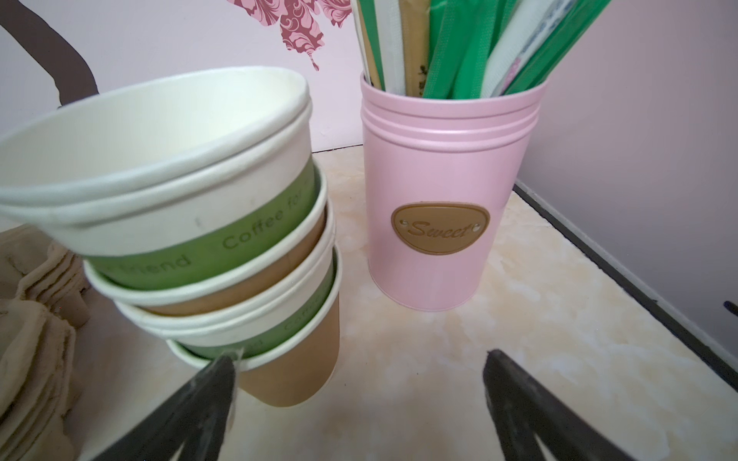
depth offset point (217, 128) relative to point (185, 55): -0.26 m
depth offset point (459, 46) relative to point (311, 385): -0.06 m
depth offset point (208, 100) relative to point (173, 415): 0.04 m
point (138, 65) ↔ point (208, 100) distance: 0.40 m
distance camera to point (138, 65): 0.37 m
